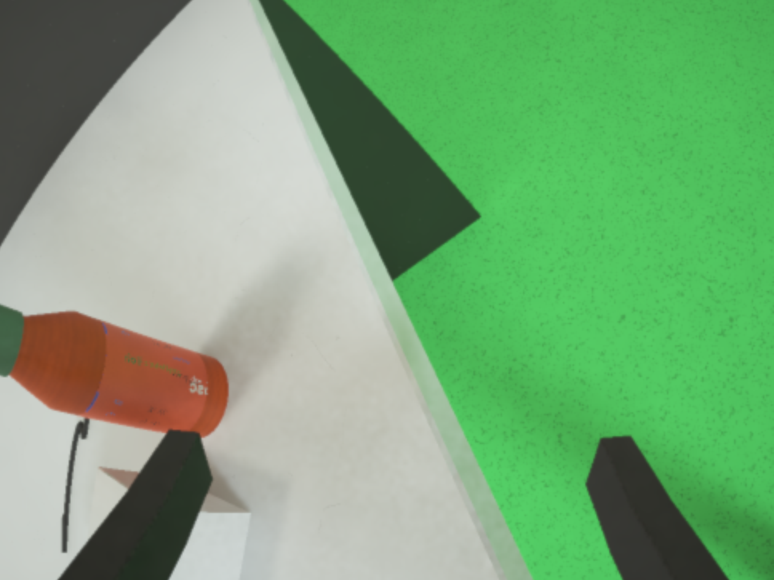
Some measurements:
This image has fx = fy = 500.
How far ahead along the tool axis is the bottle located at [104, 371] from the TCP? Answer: around 6.8 centimeters
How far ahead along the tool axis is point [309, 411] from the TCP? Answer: around 9.0 centimeters
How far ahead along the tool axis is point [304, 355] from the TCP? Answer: around 11.1 centimeters
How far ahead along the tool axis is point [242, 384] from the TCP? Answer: around 11.7 centimeters
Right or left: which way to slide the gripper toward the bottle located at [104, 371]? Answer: left
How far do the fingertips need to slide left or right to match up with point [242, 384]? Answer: 8.2 centimeters to the left
